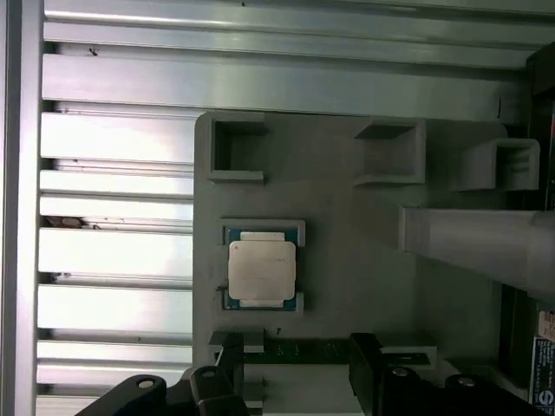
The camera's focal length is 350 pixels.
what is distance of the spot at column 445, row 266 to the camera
Approximately 239 mm.
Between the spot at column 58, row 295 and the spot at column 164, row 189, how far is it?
Around 106 mm, point to point.
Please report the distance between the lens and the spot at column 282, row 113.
Around 239 mm.
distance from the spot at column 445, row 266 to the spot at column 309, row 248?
Around 97 mm, point to point.
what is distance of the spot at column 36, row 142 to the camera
Around 234 mm.
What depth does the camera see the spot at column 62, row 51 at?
Depth: 236 mm.
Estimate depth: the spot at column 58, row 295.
Its depth is about 239 mm.
